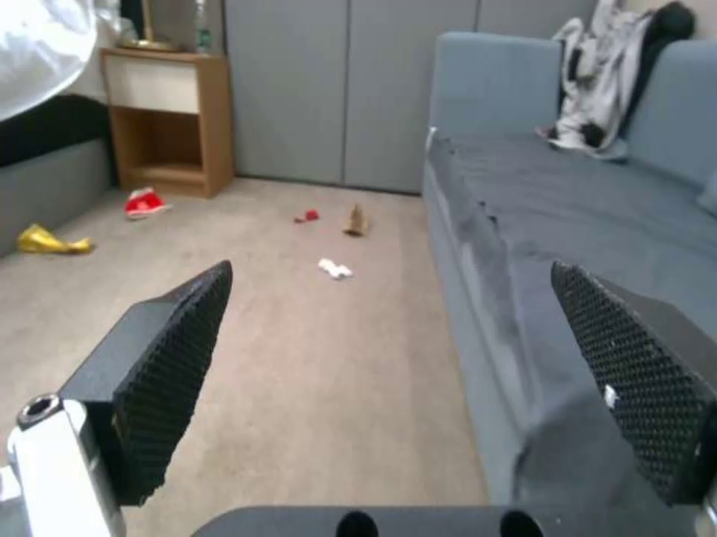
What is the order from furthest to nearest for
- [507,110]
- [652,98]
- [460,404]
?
[507,110] > [652,98] > [460,404]

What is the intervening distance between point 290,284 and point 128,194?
100.3cm

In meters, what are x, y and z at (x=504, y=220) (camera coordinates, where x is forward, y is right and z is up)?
(0.621, 0.249, 0.061)

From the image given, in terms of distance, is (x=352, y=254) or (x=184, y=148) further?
(x=184, y=148)

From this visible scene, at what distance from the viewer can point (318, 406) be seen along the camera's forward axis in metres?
0.694

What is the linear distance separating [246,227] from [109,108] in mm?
772

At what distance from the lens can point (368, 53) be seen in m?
1.650

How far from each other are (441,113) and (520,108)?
1.047 feet

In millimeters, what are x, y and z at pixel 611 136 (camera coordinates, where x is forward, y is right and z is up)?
(1162, 814, 318)

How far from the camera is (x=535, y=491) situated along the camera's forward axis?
416mm

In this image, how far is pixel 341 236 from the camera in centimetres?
136.2

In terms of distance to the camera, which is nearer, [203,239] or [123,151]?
[203,239]

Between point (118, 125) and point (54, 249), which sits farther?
point (118, 125)

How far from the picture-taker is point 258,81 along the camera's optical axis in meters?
1.731

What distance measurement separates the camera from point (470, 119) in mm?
1511

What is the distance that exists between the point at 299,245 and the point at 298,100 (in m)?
0.737

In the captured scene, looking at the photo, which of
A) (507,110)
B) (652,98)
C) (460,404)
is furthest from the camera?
(507,110)

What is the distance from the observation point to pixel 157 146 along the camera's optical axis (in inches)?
73.36

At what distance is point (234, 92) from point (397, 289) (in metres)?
1.205

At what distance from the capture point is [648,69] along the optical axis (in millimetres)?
1111

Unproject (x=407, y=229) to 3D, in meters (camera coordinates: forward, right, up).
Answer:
(1.482, 0.195, 0.118)

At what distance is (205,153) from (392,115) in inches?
33.78

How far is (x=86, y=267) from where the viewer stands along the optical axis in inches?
41.56
